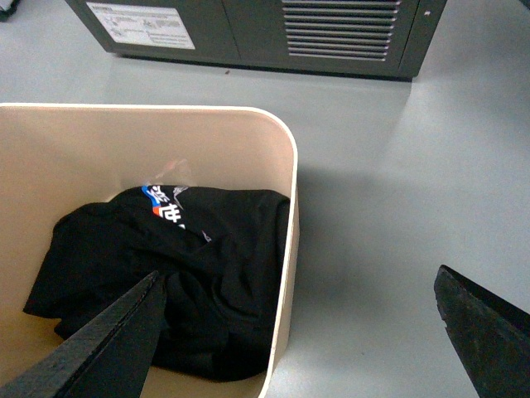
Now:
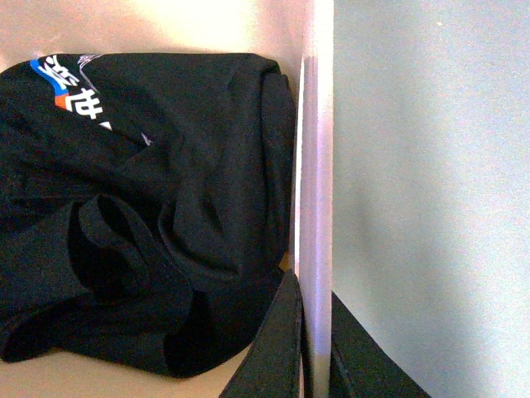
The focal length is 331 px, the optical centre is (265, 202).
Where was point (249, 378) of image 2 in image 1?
on the gripper
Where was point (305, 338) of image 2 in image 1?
on the gripper
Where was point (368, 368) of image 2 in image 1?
on the gripper
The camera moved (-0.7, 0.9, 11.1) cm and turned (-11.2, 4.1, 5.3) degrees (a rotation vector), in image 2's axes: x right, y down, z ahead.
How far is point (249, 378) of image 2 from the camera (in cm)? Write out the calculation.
Same point in image 1: it moves with the camera, so can't triangulate
Estimated depth ≈ 6.2 cm
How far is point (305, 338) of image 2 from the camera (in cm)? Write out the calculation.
Same point in image 1: it moves with the camera, so can't triangulate
Estimated depth ≈ 8.2 cm
